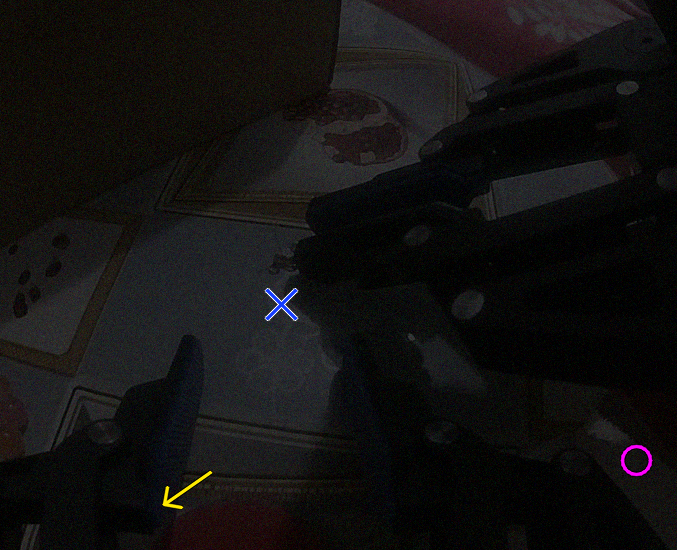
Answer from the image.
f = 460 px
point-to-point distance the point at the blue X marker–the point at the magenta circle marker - 14 centimetres
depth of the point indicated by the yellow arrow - 7 centimetres
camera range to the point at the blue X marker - 15 centimetres
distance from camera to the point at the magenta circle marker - 12 centimetres
